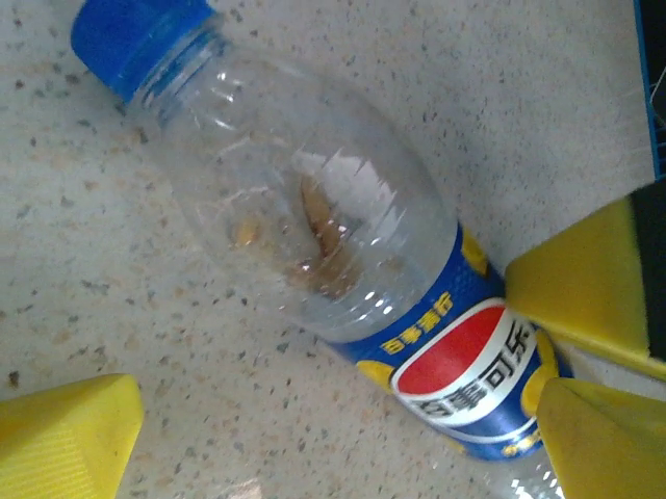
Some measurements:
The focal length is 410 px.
Q1. In this photo, does the point at 478,23 lie less than 100 mm from the point the shot was taken from? Return a boolean.
A1. false

Q2. Depth reading at the point at 589,476?
A2. 76 mm

Q3. Where along the depth axis is the point at 49,353, counting from the camera?
A3. 96 mm

Q4. From where the camera stands, is the point at 575,46 or the point at 441,387 closer?
A4. the point at 441,387

Q5. At what distance from the camera does the point at 67,425 appear?
A5. 70 mm

